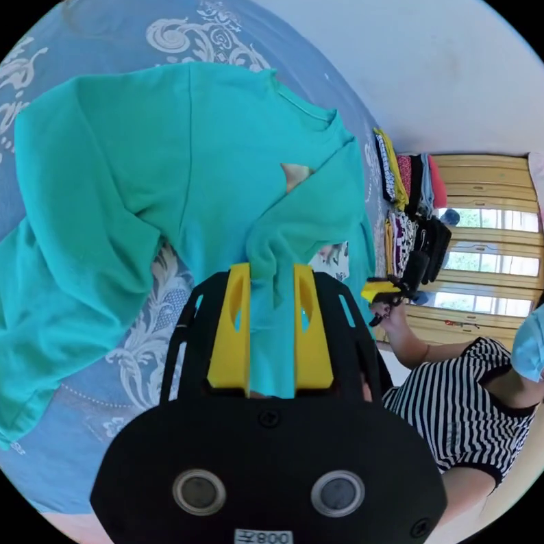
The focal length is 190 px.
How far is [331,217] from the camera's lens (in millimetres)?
407

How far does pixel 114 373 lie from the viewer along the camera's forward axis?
0.14 meters

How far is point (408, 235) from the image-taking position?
3.006ft

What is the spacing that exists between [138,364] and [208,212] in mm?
188

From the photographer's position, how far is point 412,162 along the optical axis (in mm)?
1081

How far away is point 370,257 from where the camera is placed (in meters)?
0.66

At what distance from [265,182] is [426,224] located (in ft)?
4.69

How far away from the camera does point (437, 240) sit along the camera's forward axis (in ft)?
3.44

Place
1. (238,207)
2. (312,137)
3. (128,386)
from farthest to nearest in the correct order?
(312,137) > (238,207) > (128,386)

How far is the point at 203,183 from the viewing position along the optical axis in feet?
0.66

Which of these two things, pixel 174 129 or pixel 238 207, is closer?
pixel 174 129

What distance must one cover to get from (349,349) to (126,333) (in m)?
0.20

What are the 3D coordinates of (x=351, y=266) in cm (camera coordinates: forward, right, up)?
(55.5, 24.1, 1.6)

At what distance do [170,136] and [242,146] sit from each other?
10.7cm

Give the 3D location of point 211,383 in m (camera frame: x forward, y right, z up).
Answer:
(0.061, -0.022, -0.040)

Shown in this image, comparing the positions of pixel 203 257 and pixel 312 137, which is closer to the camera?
pixel 203 257

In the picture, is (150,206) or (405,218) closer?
(150,206)

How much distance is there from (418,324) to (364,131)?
2001 mm

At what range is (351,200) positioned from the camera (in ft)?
1.62

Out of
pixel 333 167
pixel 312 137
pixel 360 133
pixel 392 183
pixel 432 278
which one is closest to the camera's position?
pixel 312 137

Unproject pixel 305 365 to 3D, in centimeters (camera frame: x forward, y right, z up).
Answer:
(6.7, 1.3, -3.5)

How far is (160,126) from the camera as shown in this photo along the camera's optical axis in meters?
0.16

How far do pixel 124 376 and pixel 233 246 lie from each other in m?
0.20
